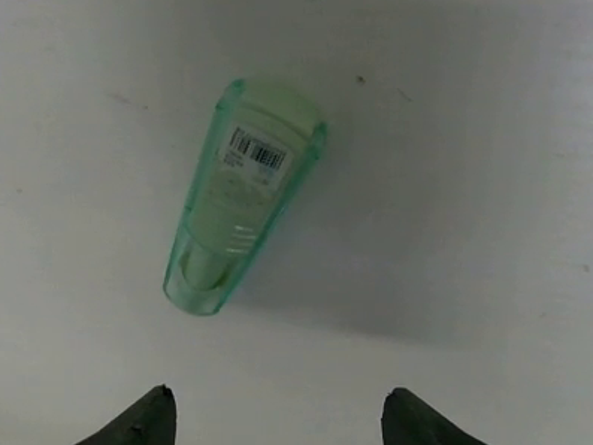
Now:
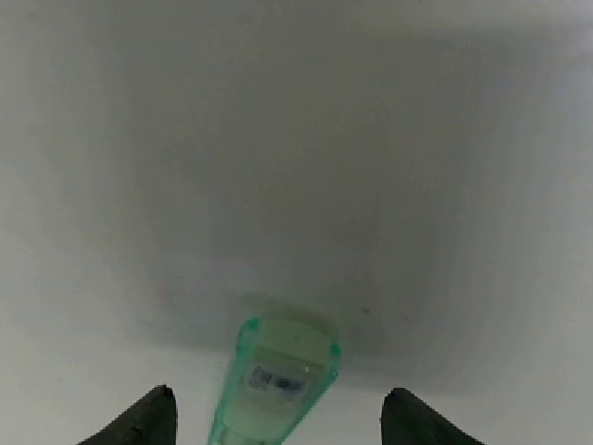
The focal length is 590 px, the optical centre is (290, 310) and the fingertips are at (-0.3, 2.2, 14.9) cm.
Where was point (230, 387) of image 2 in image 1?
[203, 170]
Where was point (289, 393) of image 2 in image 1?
[265, 172]
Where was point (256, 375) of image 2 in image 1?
[233, 144]
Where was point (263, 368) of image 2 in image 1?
[242, 129]
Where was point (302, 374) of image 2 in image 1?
[283, 141]
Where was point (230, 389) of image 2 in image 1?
[202, 173]
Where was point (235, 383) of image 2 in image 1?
[208, 162]
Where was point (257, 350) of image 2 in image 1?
[238, 107]
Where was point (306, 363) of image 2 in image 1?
[288, 126]
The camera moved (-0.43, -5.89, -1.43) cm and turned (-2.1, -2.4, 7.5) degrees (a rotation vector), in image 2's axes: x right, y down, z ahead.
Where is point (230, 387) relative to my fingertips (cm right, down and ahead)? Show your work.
Match in image 1: (203, 170)
Lens distortion: small
With the camera's turn undone = (203, 170) rotated by (2.1, 2.4, -7.5) degrees = (208, 159)
Shift in y = 159 - 387 = -228 px
Pixels from centre = 159 - 310 = -151 px
Depth = (focal length * move down - pixels from centre * move ahead) / shift = (590 * (-5.89) - (-151) * (-1.43)) / (-228) = (-3475.1 - 215.93) / (-228) = -3691.03 / (-228) = 16.2 cm
Right of the camera = (x - centre x) * depth / focal length = (230 - 290) * 16.2 / 590 = -1.6 cm
Down from the camera = (y - centre y) * depth / focal length = (387 - 310) * 16.2 / 590 = 2.1 cm
Offset = (right, down, depth) - fingertips = (-1.6, 2.1, 16.2) - (-0.3, 2.2, 14.9) = (-1.3, -0.1, 1.3) cm
If I closed now, would that point be between the fingertips? maybe
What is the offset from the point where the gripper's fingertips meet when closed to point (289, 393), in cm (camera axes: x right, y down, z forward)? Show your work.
Match in image 1: (265, 172)
Lens distortion: small
With the camera's turn undone = (265, 172) rotated by (2.1, 2.4, -7.5) degrees = (270, 152)
Shift in y = 152 - 393 = -241 px
Pixels from centre = 152 - 310 = -158 px
Depth = (focal length * move down - pixels from centre * move ahead) / shift = (590 * (-5.89) - (-158) * (-1.43)) / (-241) = (-3475.1 - 225.94) / (-241) = -3701.04 / (-241) = 15.4 cm
Right of the camera = (x - centre x) * depth / focal length = (289 - 290) * 15.4 / 590 = 0.0 cm
Down from the camera = (y - centre y) * depth / focal length = (393 - 310) * 15.4 / 590 = 2.2 cm
Offset = (right, down, depth) - fingertips = (0.0, 2.2, 15.4) - (-0.3, 2.2, 14.9) = (0.3, 0.0, 0.5) cm
If I closed now, would that point be between the fingertips? yes
